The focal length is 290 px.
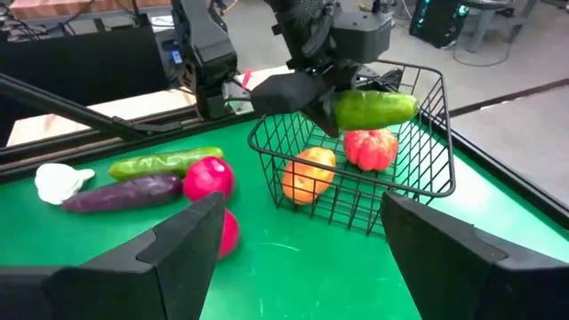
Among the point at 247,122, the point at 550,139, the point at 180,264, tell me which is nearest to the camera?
the point at 180,264

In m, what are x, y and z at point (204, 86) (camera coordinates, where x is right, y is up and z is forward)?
(-0.132, 0.123, 0.488)

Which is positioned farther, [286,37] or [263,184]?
[263,184]

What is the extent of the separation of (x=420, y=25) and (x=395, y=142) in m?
3.201

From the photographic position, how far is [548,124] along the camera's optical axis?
2001 mm

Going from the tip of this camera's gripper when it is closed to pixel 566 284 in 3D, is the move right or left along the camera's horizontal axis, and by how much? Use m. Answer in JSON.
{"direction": "right", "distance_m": 0.034}

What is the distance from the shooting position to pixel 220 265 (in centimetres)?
34.8

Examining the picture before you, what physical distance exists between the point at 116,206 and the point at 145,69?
1.208 m

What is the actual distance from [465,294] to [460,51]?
3.554m

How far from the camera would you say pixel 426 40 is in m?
3.036

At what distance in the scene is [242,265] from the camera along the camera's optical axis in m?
0.348

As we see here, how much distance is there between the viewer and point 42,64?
1.241 meters

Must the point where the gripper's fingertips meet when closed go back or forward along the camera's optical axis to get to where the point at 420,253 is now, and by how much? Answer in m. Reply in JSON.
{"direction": "back", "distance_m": 0.027}

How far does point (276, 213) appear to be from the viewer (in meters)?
0.404

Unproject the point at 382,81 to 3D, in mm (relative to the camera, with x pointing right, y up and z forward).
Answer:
(220, 171, 632)

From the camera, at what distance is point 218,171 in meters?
0.386

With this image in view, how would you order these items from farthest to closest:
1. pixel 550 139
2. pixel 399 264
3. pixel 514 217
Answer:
1. pixel 550 139
2. pixel 514 217
3. pixel 399 264

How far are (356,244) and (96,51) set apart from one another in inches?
56.29

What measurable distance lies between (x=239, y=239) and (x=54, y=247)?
0.236m

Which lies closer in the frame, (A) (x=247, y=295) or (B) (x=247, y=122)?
(A) (x=247, y=295)

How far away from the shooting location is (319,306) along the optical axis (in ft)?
1.029

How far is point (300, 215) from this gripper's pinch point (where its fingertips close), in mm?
299

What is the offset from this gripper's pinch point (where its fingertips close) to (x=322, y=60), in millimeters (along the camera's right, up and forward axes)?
(30, 118, 183)

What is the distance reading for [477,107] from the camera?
7.082 feet

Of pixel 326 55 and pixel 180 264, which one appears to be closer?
pixel 180 264

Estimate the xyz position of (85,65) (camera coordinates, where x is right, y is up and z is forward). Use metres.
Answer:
(-0.885, 0.421, 1.283)

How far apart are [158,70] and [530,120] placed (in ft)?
8.106
